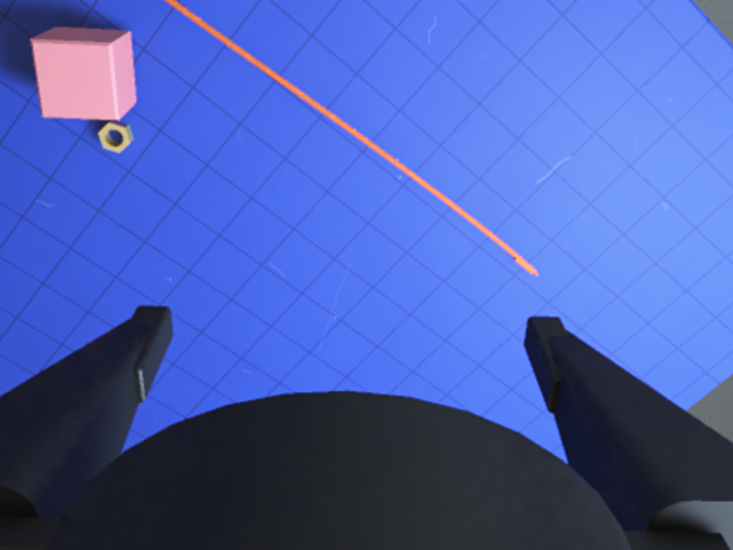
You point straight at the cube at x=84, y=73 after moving 13.8 cm left and 1.5 cm up.
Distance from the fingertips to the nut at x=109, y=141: 29.0 cm.
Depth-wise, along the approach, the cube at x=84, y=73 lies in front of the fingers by 21.5 cm.
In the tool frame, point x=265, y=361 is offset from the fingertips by 6.3 cm left, 19.3 cm down and 26.0 cm forward.
